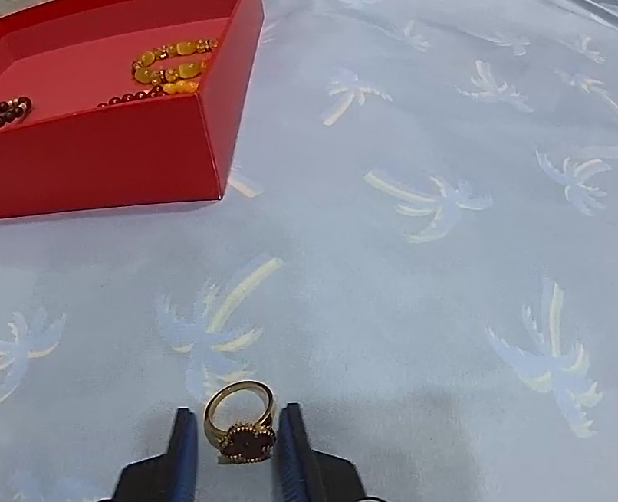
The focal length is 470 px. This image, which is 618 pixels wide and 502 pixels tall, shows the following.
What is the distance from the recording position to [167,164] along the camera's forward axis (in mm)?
176

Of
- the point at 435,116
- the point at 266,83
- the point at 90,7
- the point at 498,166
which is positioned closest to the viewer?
the point at 498,166

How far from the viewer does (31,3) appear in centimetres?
46.1

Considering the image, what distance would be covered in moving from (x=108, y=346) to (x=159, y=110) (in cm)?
8.4

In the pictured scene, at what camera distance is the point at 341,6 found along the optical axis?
0.342m

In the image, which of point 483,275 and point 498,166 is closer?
point 483,275

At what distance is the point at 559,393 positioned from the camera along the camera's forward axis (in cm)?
12.4

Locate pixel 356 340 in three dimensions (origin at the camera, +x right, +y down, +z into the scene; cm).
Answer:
(1.4, 2.7, 14.1)

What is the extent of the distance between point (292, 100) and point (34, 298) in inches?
6.40

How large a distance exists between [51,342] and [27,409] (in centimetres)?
2.6

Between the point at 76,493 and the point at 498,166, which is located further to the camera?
the point at 498,166

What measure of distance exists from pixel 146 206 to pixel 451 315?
0.417ft

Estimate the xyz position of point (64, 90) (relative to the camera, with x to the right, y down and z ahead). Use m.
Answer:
(-0.166, -0.118, 0.290)

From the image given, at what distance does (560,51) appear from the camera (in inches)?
12.03

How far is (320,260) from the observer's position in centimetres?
16.4

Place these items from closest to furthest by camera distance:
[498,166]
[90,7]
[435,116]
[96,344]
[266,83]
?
[96,344], [498,166], [435,116], [266,83], [90,7]

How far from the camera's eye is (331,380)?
132mm

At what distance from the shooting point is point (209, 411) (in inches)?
4.96

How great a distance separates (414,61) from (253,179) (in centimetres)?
15.1

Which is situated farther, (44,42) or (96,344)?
(44,42)

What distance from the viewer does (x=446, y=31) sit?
0.317 meters

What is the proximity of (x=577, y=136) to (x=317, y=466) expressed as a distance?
0.224 meters

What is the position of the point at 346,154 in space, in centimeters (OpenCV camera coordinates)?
(1.7, -4.3, 20.9)
